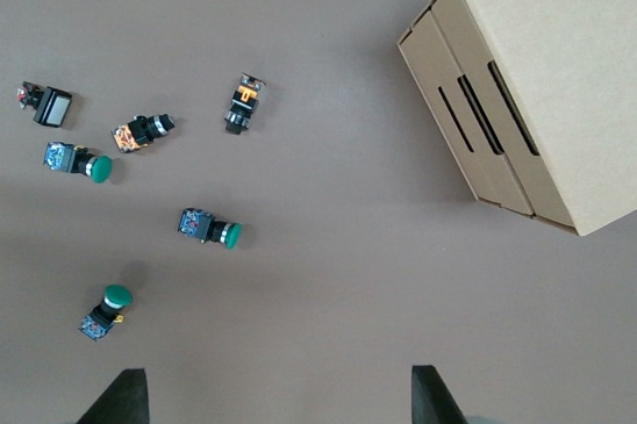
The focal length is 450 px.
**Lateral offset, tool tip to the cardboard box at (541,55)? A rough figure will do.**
It's 20 centimeters right.

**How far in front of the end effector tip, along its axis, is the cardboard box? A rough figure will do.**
It's 21 centimeters.

